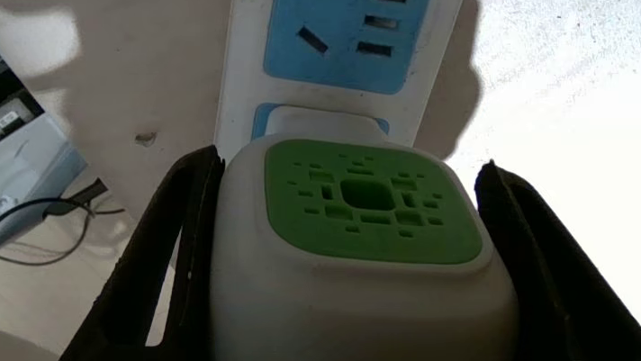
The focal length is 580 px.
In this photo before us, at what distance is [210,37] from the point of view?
0.582 ft

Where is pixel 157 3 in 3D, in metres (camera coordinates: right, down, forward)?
(-0.048, -0.052, 0.172)

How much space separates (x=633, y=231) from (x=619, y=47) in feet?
0.245

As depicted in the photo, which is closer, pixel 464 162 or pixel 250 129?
pixel 250 129

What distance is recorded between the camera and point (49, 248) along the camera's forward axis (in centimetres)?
119.9

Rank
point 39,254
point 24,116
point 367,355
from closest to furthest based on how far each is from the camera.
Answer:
point 367,355 < point 24,116 < point 39,254

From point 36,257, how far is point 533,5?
124.6cm

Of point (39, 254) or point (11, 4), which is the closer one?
point (11, 4)

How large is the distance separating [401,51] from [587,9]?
0.237 feet

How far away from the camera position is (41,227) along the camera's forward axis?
1.173 m

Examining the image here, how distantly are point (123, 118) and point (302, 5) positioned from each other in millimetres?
79

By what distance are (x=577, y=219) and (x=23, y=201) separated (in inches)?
30.74

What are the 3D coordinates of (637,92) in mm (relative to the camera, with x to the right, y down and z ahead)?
(105, -29, 196)

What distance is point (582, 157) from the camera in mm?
207

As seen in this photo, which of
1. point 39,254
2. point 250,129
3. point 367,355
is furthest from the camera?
point 39,254

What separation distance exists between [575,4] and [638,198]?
8.0cm

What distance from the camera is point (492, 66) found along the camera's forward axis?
189mm

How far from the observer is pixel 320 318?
0.076 meters

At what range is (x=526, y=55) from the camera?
0.188 meters

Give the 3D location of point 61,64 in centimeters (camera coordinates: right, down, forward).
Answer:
(-8.0, -3.6, 17.8)

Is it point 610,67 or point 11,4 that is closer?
point 11,4

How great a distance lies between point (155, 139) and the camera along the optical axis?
0.629 feet

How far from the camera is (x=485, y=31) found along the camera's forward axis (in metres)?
0.183
